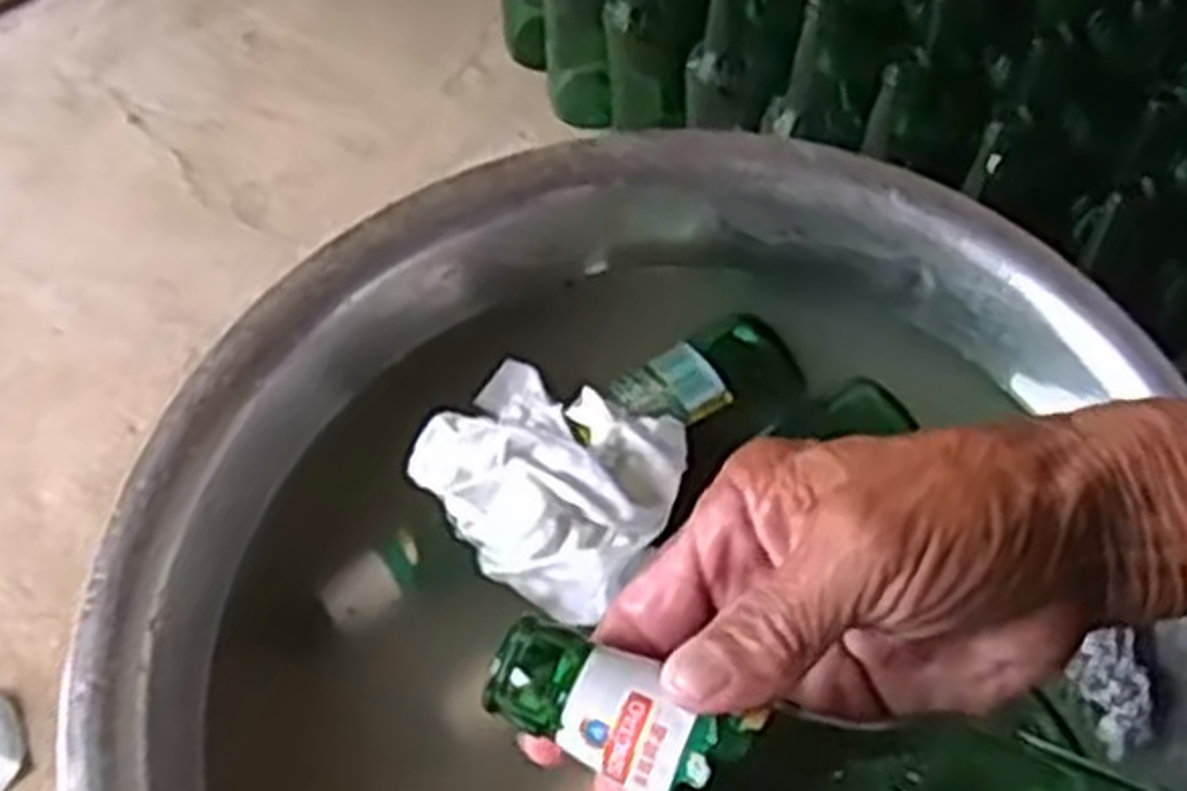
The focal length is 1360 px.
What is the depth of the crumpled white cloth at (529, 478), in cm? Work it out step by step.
Endpoints: (431, 417), (649, 556)
Real size ≈ 11.2 cm
Size in pixels = √((649 − 431)² + (556 − 417)²) = 259 px
Distance = focal length × real size ÷ size in pixels = 1360 × 11.2 ÷ 259 = 58.8 cm
